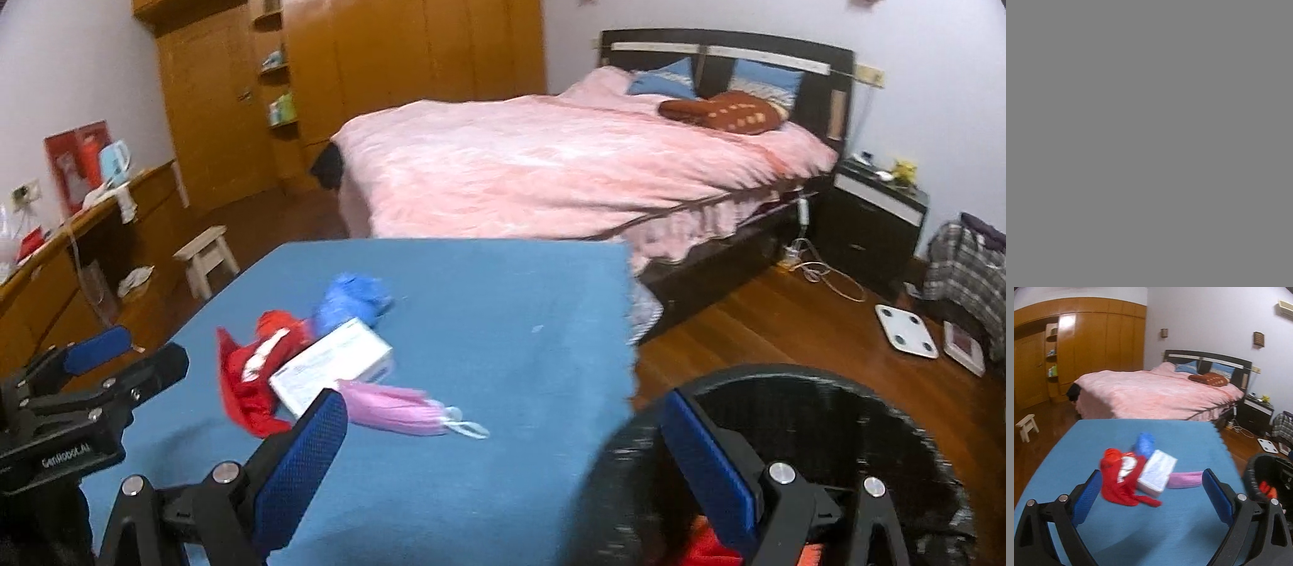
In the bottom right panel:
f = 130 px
What is the distance between the camera and the white box near 1157,472?
A) 16.9 cm
B) 11.2 cm
C) 25.7 cm
C
I want to know how far the blue crumpled bag near 1145,445 is from the camera.
A) 55.0 cm
B) 18.2 cm
C) 31.6 cm
C
Is the pink face mask near 1184,479 nearer to the point the photo was taken from than the spot at pixel 1142,362?
A) No
B) Yes
B
Estimate the distance between the camera and the spot at pixel 1161,349.
A) 44.3 cm
B) 151.6 cm
C) 280.5 cm
D) 82.0 cm
C
At what distance from the camera does the red wrapper near 1111,482 appear?
A) 13.1 cm
B) 7.8 cm
C) 37.0 cm
D) 22.0 cm
D
If you stretched a string from the pink bed near 1156,392 straight to the wooden wardrobe near 1083,347, how long would it be?
A) 76.8 cm
B) 140.3 cm
C) 256.4 cm
D) 42.0 cm
C
Between the pink face mask near 1184,479 and the white box near 1157,472, what's the distance?
A) 1.2 cm
B) 2.6 cm
C) 5.7 cm
C
Quick one: depth of the pink bed near 1156,392?
A) 50.3 cm
B) 82.5 cm
B
